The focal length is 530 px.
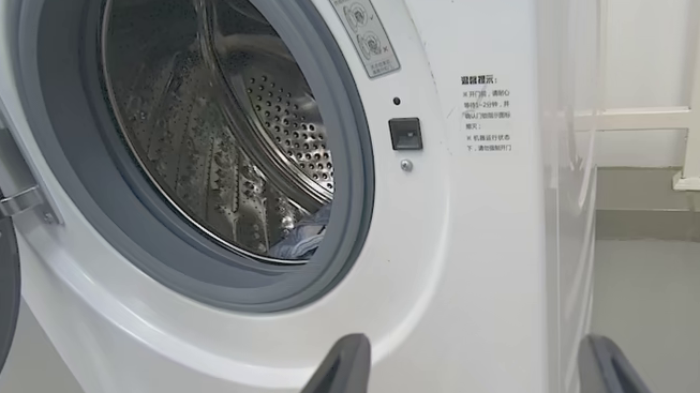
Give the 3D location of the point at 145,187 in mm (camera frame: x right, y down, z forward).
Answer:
(-198, -6, 568)

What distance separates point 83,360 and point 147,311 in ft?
0.452

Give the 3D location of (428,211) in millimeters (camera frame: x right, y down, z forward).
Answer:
(54, 10, 365)

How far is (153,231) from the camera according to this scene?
54.7 cm

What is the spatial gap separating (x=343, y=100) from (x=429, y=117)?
59 millimetres

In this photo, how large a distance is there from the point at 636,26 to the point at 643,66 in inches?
3.04

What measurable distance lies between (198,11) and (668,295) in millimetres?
826

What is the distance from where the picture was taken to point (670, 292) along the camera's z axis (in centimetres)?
81.6

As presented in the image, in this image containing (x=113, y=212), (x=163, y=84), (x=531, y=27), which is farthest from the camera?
(x=163, y=84)

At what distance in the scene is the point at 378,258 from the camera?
40.6 centimetres

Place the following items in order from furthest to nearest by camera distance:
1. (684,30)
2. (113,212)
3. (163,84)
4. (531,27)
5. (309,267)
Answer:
(684,30), (163,84), (113,212), (309,267), (531,27)

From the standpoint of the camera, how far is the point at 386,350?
420mm

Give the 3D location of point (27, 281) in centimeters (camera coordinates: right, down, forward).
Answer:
(-32.9, 9.0, 60.0)

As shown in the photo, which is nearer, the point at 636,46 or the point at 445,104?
the point at 445,104

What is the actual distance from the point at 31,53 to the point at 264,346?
0.301m

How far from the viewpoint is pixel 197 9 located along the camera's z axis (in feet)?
2.336

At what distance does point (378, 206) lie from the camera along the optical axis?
38.5 centimetres

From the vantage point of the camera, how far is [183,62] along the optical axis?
72.4 centimetres

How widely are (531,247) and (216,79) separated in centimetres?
55.9

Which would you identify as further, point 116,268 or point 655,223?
point 655,223

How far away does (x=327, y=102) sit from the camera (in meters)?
0.362

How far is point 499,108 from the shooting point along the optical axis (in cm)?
29.8

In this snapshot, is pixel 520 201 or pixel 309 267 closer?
pixel 520 201
